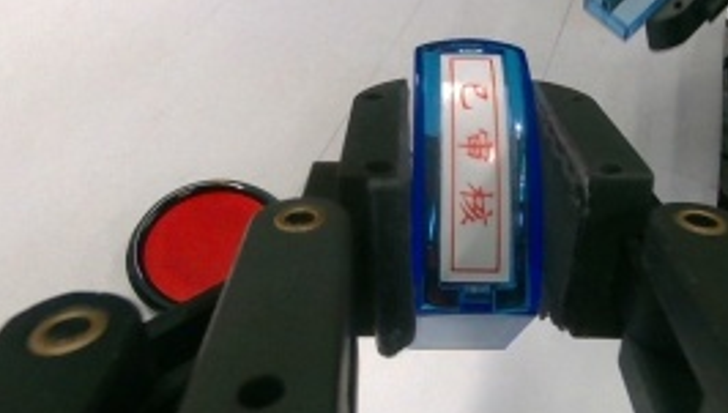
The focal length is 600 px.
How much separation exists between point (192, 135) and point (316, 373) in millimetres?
271

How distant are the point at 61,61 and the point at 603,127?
1.065ft

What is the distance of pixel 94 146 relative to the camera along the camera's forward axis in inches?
11.97

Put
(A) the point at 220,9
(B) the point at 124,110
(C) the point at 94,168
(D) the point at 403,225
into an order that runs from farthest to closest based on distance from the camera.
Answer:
(A) the point at 220,9, (B) the point at 124,110, (C) the point at 94,168, (D) the point at 403,225

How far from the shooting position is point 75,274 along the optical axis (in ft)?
0.863

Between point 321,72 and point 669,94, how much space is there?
208mm

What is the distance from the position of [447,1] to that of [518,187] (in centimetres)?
31.5

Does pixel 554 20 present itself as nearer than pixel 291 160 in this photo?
No

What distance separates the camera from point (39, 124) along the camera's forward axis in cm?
31.2

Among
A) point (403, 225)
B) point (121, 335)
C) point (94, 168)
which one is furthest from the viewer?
point (94, 168)

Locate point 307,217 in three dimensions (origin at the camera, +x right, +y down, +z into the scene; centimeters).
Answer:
(-0.7, 0.1, 8.3)

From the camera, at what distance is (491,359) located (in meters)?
0.243

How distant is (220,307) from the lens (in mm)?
66

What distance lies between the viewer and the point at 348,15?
0.371 metres

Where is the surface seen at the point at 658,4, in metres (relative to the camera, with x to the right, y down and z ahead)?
(0.106, -0.073, 0.202)

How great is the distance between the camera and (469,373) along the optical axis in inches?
9.42

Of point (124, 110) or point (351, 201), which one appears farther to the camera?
point (124, 110)

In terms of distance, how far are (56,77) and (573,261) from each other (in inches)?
12.65

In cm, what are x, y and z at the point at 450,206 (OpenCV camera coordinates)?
(1.5, 0.0, 9.9)

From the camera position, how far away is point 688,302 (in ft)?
0.209

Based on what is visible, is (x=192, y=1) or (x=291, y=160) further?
(x=192, y=1)

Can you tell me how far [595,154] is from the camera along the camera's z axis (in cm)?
8.6

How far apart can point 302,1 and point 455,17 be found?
98 mm
